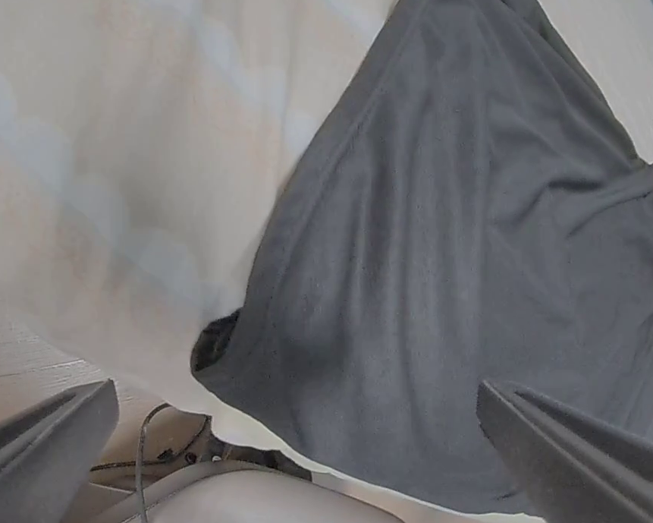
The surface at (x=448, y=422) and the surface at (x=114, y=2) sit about 232 mm from each other.
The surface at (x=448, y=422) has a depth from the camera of 188 mm.
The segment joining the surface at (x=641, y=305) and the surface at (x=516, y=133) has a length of 288 mm.
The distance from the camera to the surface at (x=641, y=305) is 367 mm.
